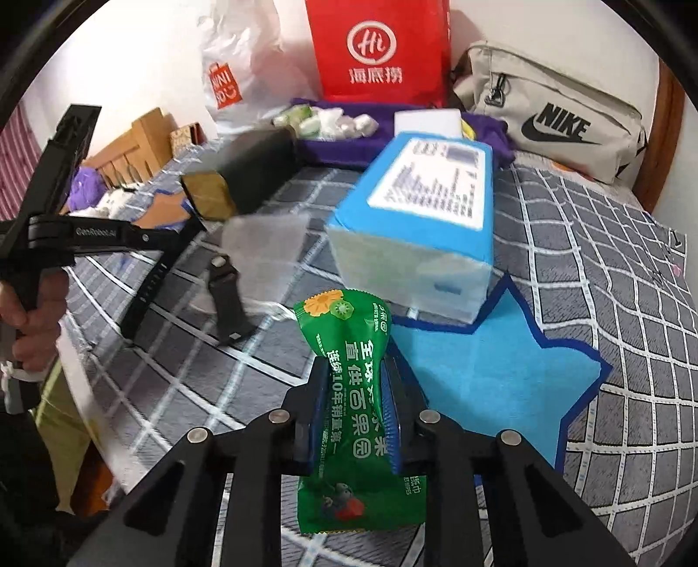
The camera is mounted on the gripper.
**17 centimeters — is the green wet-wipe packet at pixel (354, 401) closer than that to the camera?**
Yep.

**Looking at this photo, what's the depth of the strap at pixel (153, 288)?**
Close to 19.2 centimeters.

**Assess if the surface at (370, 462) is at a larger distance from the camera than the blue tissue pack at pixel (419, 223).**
Nope.

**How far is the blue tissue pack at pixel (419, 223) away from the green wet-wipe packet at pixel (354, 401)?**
Around 9.1 centimeters, point to point.

